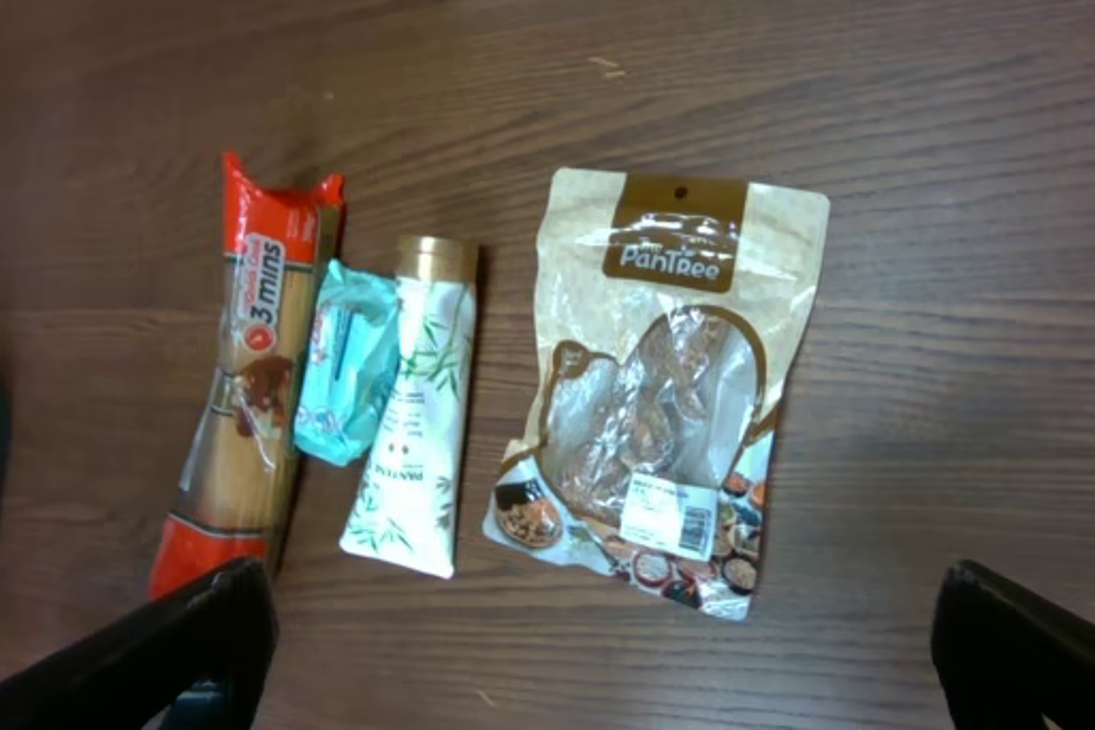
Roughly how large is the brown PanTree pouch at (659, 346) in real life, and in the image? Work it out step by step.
Physical size ≈ 22.2 cm
Endpoints: (614, 575), (693, 180)
Size in pixels = sqrt((693 - 614)^2 + (575 - 180)^2) = 403 px
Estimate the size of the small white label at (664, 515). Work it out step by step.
Physical size ≈ 4.8 cm
Endpoints: (624, 507), (713, 526)
Size in pixels = sqrt((713 - 624)^2 + (526 - 507)^2) = 91 px
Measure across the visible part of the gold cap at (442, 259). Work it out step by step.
Physical size ≈ 4.5 cm
Endpoints: (400, 256), (477, 262)
Size in pixels = sqrt((477 - 400)^2 + (262 - 256)^2) = 77 px
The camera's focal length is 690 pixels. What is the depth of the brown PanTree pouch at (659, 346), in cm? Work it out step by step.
Distance = focal length * physical size / size in pixels = 690 * 22.2 / 403 = 38.0 cm
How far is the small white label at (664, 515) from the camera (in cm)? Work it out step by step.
Distance = focal length * physical size / size in pixels = 690 * 4.8 / 91 = 36.4 cm
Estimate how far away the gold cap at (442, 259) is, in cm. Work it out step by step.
Distance = focal length * physical size / size in pixels = 690 * 4.5 / 77 = 40.3 cm
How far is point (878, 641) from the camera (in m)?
0.35
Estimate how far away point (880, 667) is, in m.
0.35
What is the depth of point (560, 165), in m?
0.43
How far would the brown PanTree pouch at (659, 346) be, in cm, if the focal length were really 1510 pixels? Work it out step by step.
Distance = focal length * physical size / size in pixels = 1510 * 22.2 / 403 = 83.2 cm
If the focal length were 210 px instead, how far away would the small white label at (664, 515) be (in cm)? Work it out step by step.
Distance = focal length * physical size / size in pixels = 210 * 4.8 / 91 = 11.1 cm
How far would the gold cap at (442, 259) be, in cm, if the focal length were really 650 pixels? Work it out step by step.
Distance = focal length * physical size / size in pixels = 650 * 4.5 / 77 = 38.0 cm
